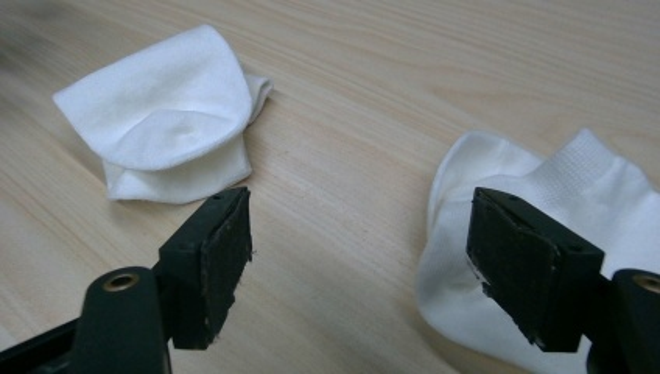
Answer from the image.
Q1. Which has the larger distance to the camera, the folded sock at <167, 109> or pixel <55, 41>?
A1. pixel <55, 41>

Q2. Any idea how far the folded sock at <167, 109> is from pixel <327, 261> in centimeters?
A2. 10.9 centimeters

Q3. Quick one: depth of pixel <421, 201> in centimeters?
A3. 14.7 centimeters

